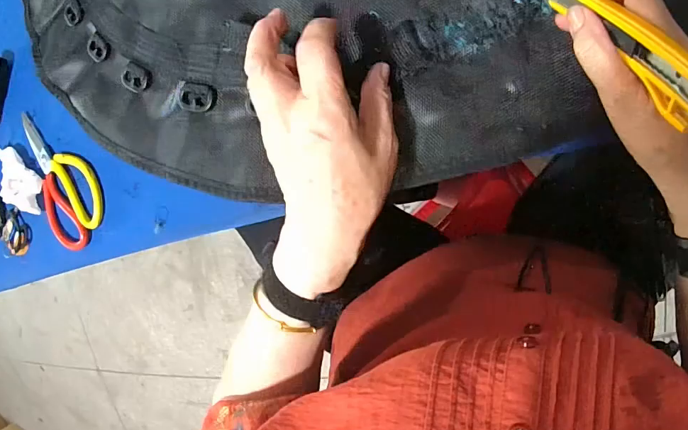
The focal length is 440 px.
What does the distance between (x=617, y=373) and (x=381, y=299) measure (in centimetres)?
25.8

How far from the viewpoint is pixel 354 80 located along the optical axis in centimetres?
32.1

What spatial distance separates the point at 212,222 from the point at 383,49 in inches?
8.43

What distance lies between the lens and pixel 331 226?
27.9 centimetres

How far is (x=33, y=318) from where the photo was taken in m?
1.860

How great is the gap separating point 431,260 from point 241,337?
0.653ft

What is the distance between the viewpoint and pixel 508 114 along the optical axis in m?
0.292

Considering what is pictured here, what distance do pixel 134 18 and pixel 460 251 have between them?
0.410 m

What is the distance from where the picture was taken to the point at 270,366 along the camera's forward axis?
1.092 ft

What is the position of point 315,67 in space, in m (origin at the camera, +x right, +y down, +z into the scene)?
(-0.017, -0.087, 0.249)

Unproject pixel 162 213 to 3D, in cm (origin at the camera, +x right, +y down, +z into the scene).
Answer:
(-17.9, -0.2, 40.4)

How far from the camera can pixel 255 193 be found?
36.7 centimetres

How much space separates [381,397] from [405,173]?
16.2 centimetres

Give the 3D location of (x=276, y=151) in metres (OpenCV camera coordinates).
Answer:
(-0.044, -0.041, 0.282)

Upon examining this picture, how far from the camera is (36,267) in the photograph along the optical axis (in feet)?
1.618

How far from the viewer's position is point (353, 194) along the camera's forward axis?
0.270 m

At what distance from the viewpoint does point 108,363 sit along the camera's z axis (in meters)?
1.580

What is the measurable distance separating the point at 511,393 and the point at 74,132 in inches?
19.30
